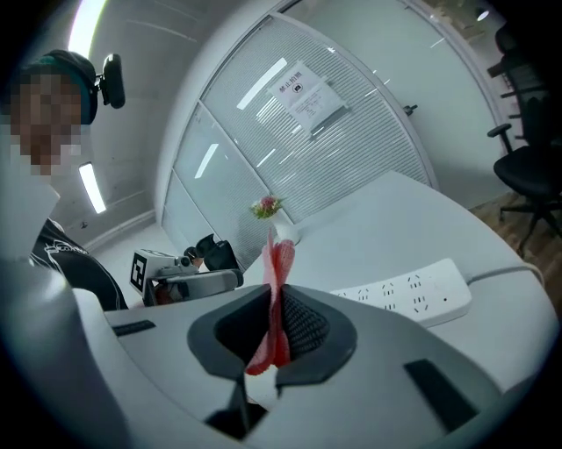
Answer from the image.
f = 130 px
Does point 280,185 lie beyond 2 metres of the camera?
No

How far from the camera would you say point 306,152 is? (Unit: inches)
~36.0 inches

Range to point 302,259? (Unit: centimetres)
~52.5 centimetres

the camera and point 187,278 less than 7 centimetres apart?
No

